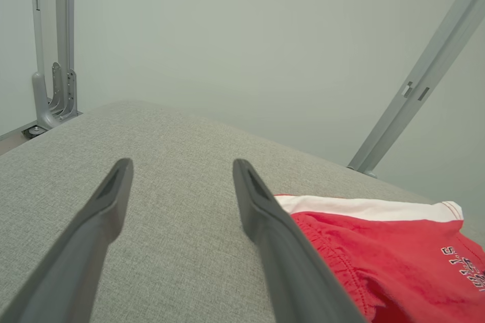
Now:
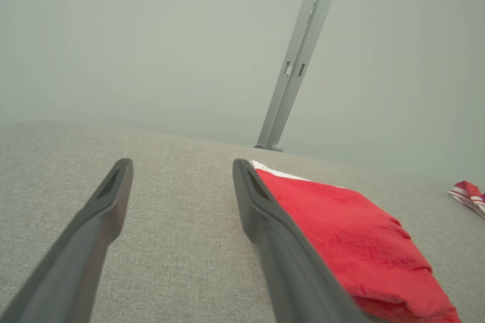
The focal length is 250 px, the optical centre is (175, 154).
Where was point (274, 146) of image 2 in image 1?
[368, 171]
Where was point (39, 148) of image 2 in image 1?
[149, 128]
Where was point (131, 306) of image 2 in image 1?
[244, 309]
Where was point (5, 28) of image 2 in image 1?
[120, 9]
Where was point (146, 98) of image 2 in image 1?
[238, 95]
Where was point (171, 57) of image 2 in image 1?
[275, 57]
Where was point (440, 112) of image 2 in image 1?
out of view
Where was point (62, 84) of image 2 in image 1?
[159, 69]
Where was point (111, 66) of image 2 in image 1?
[211, 57]
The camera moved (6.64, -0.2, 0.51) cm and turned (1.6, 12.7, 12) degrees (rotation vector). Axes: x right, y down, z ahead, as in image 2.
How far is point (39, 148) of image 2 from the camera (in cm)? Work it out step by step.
Same point in image 1: (149, 128)
Lens distortion: small
With the camera's turn undone = (149, 128) rotated by (-1.6, -12.7, -12) degrees = (87, 146)
Disparity in x = 87 - 39 = 48 px
Pixels from centre = 87 - 175 = -88 px
Depth = (focal length * move right - pixels from centre * move ahead) / disparity = (250 * 6.64 - (-88) * 0.51) / 48 = (1660 - (-44.88)) / 48 = 1704.88 / 48 = 35.5 cm
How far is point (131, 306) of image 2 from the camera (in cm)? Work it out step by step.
Same point in image 1: (244, 309)
Lens distortion: small
With the camera's turn undone = (244, 309) rotated by (-1.6, -12.7, -12) degrees = (218, 299)
Disparity in x = 218 - 131 = 87 px
Pixels from centre = 218 - 175 = 43 px
Depth = (focal length * move right - pixels from centre * move ahead) / disparity = (250 * 6.64 - 43 * 0.51) / 87 = (1660 - 21.93) / 87 = 1638.07 / 87 = 18.8 cm
